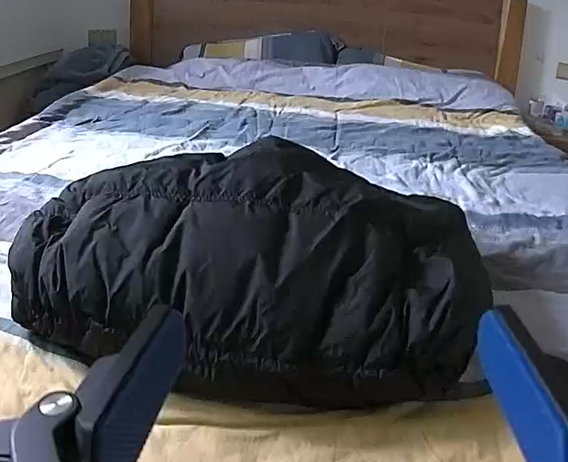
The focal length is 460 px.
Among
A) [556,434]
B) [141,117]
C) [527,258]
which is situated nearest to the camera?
[556,434]

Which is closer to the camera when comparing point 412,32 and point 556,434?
point 556,434

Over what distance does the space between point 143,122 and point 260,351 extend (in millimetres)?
1022

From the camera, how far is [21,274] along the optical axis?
1.457 ft

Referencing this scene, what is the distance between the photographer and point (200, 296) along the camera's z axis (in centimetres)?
41.4

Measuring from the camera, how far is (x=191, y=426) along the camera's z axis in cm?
41.2

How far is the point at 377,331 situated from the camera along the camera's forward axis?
39.4 cm

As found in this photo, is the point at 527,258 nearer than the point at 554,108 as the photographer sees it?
Yes

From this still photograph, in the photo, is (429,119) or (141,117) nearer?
(141,117)

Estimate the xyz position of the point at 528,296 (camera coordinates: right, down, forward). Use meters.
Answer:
(0.343, 0.100, 0.584)

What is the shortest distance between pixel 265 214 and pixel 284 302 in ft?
0.337

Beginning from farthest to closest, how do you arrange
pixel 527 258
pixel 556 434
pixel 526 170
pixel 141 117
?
pixel 141 117 → pixel 526 170 → pixel 527 258 → pixel 556 434

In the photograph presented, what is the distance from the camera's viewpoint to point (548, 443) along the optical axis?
0.071 meters

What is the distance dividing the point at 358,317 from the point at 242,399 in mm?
141

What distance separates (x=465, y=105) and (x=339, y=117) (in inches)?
21.10

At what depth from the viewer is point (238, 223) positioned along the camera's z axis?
456 millimetres

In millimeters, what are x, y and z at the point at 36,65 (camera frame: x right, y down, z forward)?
(-1219, -752, 1892)

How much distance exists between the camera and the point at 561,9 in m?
1.716

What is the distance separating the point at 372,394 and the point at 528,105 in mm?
2053

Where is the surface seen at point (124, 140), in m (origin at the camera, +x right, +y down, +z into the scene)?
(-0.411, -0.221, 1.110)

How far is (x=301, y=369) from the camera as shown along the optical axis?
0.400 m

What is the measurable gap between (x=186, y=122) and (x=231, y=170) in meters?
0.815

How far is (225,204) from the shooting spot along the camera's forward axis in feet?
1.569
